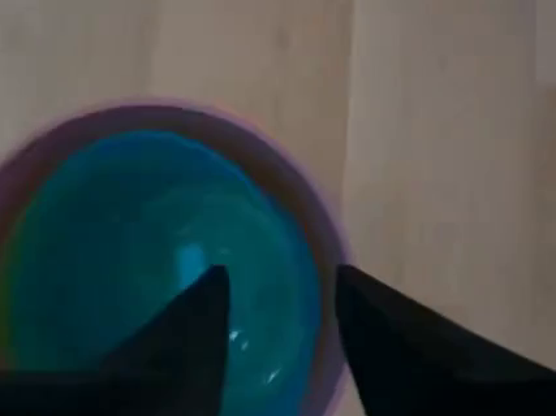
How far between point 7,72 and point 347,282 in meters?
0.28

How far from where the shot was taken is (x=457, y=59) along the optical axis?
0.30 metres

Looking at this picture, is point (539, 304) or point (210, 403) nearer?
point (210, 403)

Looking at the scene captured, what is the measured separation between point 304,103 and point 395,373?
0.761ft

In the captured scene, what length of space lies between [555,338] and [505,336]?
0.03m

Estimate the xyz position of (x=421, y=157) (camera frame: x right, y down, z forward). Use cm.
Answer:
(9.5, -3.4, 29.0)

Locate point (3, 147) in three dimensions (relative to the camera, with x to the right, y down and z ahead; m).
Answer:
(-0.176, -0.039, 0.256)

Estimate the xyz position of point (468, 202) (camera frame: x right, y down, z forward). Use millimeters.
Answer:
(126, -4, 291)

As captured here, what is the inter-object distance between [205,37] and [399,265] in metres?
0.20

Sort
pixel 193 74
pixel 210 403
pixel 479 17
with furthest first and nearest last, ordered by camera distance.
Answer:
pixel 479 17
pixel 193 74
pixel 210 403

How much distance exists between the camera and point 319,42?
0.29 metres

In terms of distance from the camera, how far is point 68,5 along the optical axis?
27.2 centimetres

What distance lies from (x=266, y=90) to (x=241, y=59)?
2.7cm

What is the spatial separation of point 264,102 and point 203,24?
2.68 inches

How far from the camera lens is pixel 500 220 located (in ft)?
0.96

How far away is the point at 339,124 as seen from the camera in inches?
11.24

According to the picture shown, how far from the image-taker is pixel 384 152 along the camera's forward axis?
0.29m

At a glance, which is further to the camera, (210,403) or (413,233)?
(413,233)

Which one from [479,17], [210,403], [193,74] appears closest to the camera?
[210,403]

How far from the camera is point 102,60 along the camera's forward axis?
271 millimetres

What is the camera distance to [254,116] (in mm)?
279

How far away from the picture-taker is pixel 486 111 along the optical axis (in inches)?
11.81
